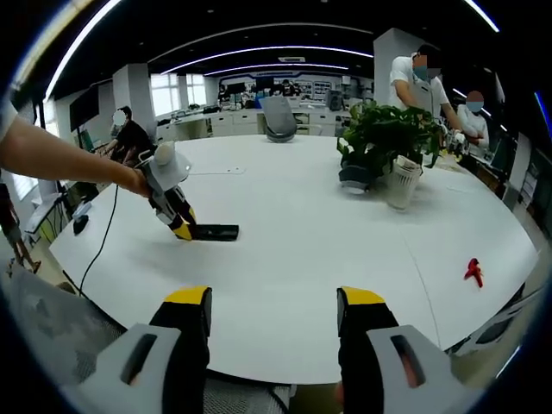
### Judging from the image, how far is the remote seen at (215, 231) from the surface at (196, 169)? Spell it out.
Seventeen inches.

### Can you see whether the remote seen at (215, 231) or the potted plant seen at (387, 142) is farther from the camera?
The potted plant.

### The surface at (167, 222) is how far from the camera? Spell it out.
Twelve inches.

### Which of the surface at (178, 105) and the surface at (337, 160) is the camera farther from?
The surface at (178, 105).

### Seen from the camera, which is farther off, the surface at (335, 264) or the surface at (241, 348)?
The surface at (335, 264).

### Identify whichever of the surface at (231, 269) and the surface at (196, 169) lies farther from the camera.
The surface at (196, 169).

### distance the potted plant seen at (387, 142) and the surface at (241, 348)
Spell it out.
Twenty-three inches.

